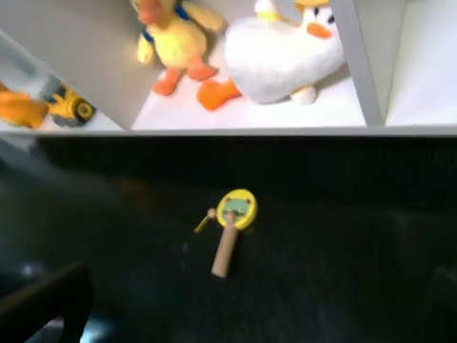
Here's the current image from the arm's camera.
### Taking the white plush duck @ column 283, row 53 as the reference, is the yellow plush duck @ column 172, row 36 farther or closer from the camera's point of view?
farther

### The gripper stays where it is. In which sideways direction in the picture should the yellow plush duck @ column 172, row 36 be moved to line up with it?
right

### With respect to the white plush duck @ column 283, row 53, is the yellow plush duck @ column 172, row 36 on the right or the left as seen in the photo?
left

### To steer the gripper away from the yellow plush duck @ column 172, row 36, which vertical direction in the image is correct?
down

